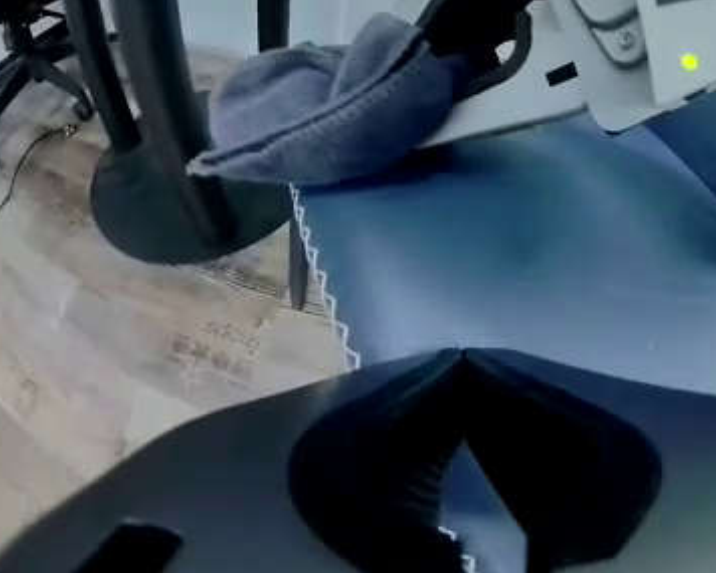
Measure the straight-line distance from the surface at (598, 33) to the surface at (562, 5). 0.020 metres.
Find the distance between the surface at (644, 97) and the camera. 0.063 metres.
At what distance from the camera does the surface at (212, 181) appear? 0.470 metres.
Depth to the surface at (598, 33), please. 0.061 metres.
